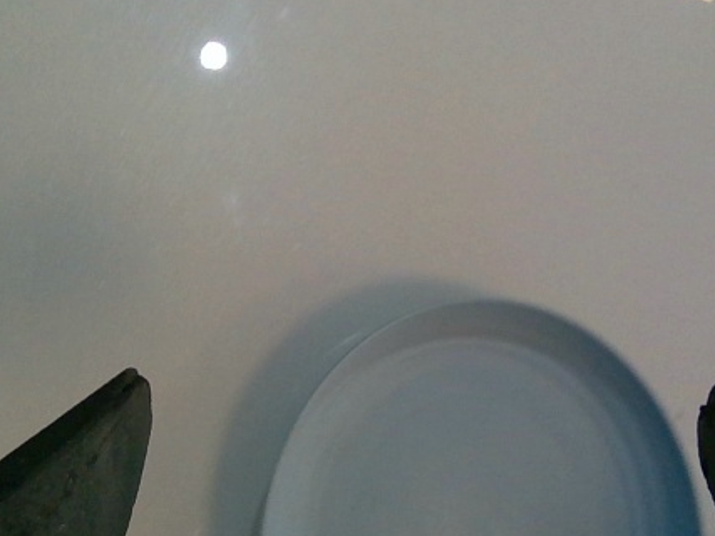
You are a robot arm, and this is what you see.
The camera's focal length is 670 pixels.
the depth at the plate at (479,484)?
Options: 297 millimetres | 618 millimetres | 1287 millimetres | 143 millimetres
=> 297 millimetres
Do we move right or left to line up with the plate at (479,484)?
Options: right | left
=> right
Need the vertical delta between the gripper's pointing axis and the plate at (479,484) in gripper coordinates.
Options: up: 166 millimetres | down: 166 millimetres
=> down: 166 millimetres
